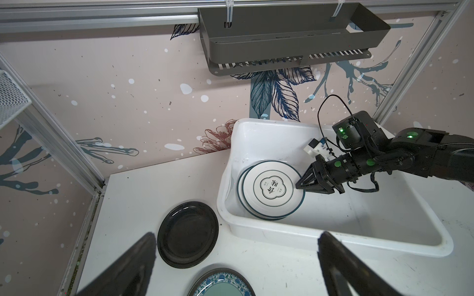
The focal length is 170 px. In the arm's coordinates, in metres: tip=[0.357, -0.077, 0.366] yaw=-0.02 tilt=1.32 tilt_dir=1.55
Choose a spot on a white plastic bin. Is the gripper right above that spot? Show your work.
White plastic bin: pixel (306, 234)
Spot straight below the gripper: below the image
Offset right in the image ~ 0.126 m
Offset up in the image ~ 0.086 m
Image right, in the arm's axes = (cos(yaw), sin(yaw)) = (cos(-0.02), sin(-0.02)) = (1.000, -0.020)
Image up, in the arm's axes = (-sin(yaw), cos(yaw)) = (0.020, 1.000)
Move = offset right * image right + offset up * image up = 0.126 * (1.000, -0.020) + 0.086 * (0.020, 1.000) = (0.128, 0.083) m
New position = tip + move = (0.357, -0.077) + (0.128, 0.083) = (0.485, 0.006) m
Distance to move = sqrt(0.128**2 + 0.083**2) = 0.153 m
Lined up (within 0.02 m)? 0.153 >= 0.02, so no
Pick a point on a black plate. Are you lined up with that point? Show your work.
Black plate: pixel (188, 234)
Spot straight below the gripper: below the image
Offset right in the image ~ -0.119 m
Offset up in the image ~ 0.144 m
Image right, in the arm's axes = (cos(yaw), sin(yaw)) = (cos(-0.02), sin(-0.02)) = (1.000, -0.020)
Image up, in the arm's axes = (-sin(yaw), cos(yaw)) = (0.020, 1.000)
Move = offset right * image right + offset up * image up = -0.119 * (1.000, -0.020) + 0.144 * (0.020, 1.000) = (-0.116, 0.146) m
New position = tip + move = (0.357, -0.077) + (-0.116, 0.146) = (0.241, 0.069) m
Distance to move = sqrt((-0.116)**2 + 0.146**2) = 0.186 m
Lined up (within 0.02 m)? 0.186 >= 0.02, so no
